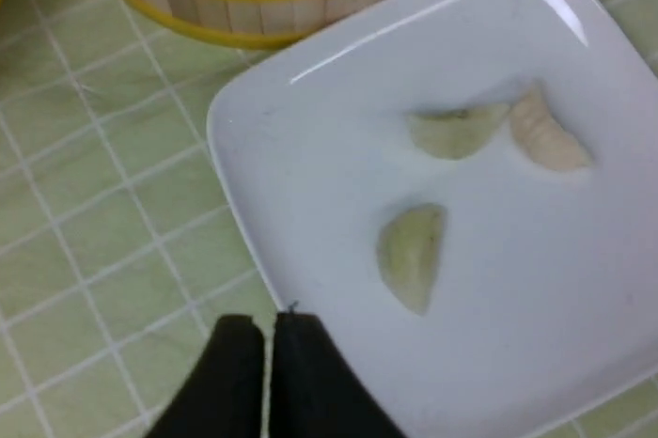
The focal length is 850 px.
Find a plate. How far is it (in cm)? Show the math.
Pixel: (604, 259)
Opposite edges: (370, 8), (599, 404)
Size in the image = sqrt((599 - 370)^2 + (404 - 8)^2) = 457 px
Real size ≈ 23.9 cm
Depth = focal length * real size / size in the image = 850 * 23.9 / 457 = 44.5 cm
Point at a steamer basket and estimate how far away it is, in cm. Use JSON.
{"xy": [258, 7], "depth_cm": 45.5}
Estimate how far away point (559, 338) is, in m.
0.434
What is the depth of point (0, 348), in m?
0.456
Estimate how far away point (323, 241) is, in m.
0.457
